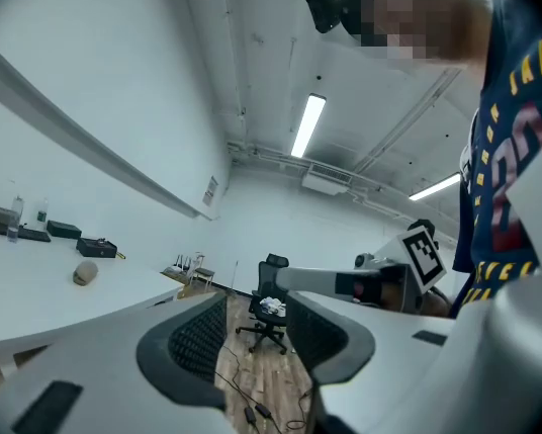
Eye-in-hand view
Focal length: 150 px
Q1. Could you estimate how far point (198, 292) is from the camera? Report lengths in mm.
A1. ~2368 millimetres

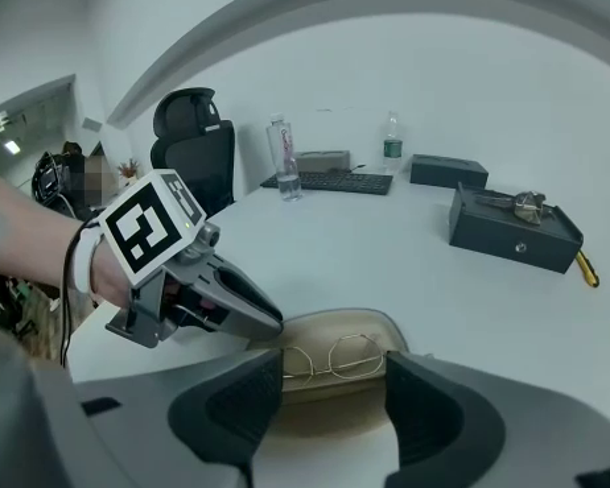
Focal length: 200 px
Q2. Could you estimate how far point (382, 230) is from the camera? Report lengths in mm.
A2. ~376 millimetres

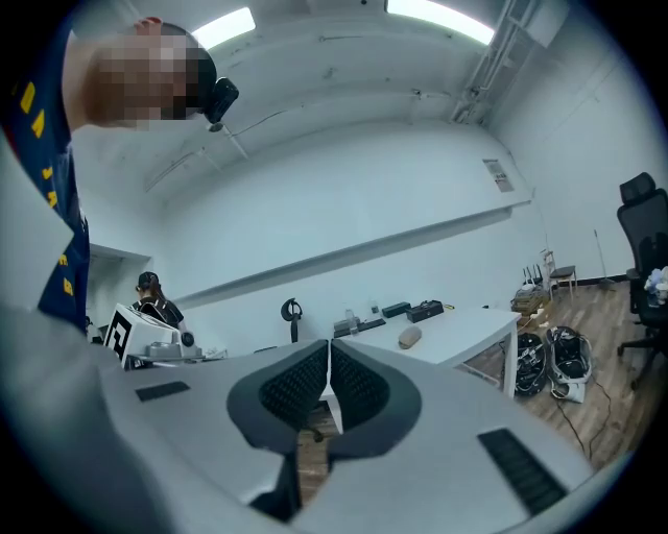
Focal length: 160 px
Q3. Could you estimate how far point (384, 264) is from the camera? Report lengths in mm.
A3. ~1532 millimetres

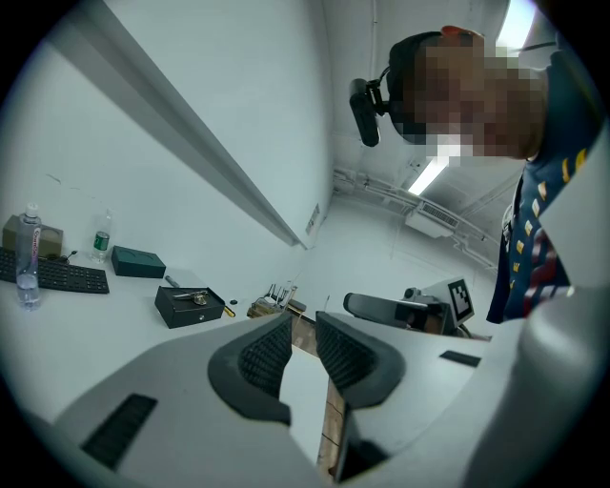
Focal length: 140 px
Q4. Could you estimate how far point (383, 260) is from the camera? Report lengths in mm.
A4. ~2855 millimetres

